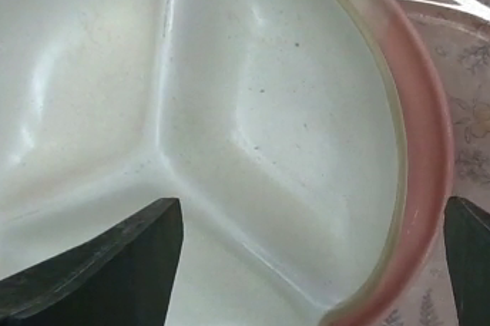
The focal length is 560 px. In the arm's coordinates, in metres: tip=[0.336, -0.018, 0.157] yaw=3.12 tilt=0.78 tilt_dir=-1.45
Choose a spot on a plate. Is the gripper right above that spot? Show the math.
Plate: at (174, 147)
Spot straight below the gripper: (342, 165)
Offset right in the picture ≈ -0.072 m
Offset up in the picture ≈ 0.005 m
Picture right, in the arm's axes = (cos(yaw), sin(yaw)) = (cos(3.12), sin(3.12)) = (-1.000, 0.022)
Picture up, in the arm's axes = (-sin(yaw), cos(yaw)) = (-0.022, -1.000)
Move = offset right × picture right + offset up × picture up = -0.072 × (-1.000, 0.022) + 0.005 × (-0.022, -1.000) = (0.072, -0.007) m
Target = tip + move = (0.336, -0.018) + (0.072, -0.007) = (0.408, -0.025) m
Distance to move = √(0.072² + (-0.007)²) = 0.072 m
Lined up (within 0.02 m)? 0.072 ≥ 0.02, so no
